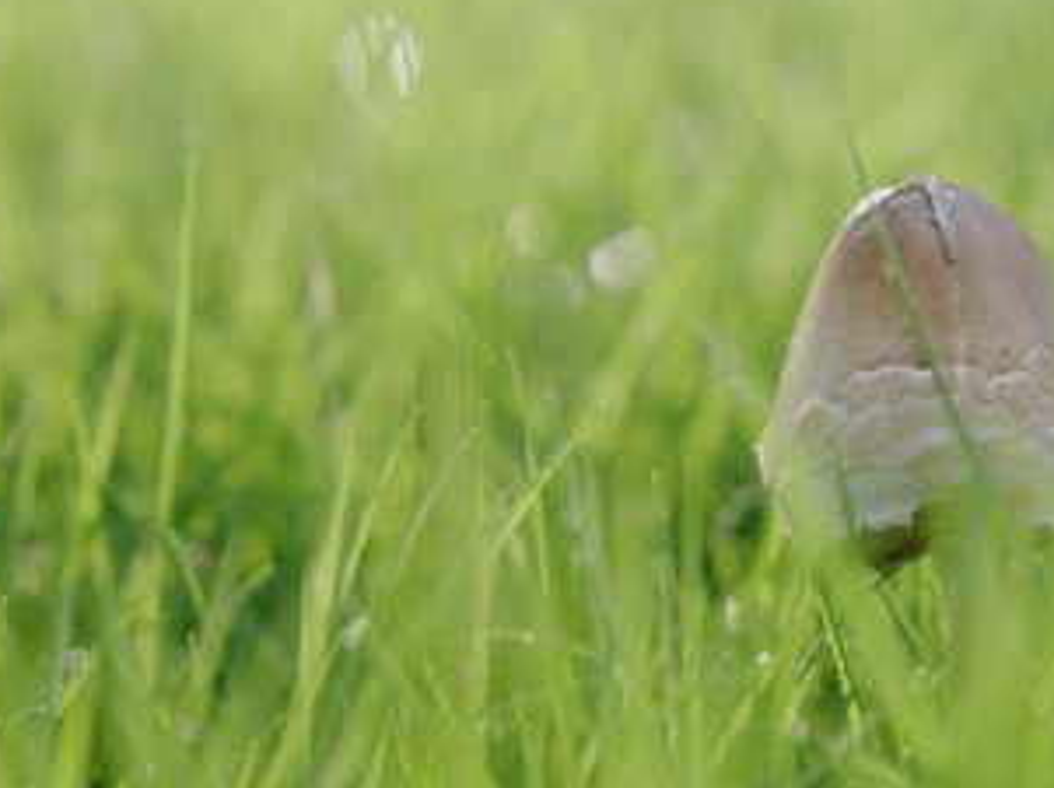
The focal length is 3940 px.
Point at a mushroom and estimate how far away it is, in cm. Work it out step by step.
Pixel: (940, 379)
Edges: (891, 190), (1003, 513)
Apparent span = sqrt((1003 - 891)^2 + (513 - 190)^2) = 342 px
True span ≈ 3.0 cm
Distance from the camera = focal length * true span / apparent span = 3940 * 3.0 / 342 = 34.6 cm
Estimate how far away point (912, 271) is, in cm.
34.9
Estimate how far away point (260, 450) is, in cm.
43.7
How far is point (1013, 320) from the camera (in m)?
0.346
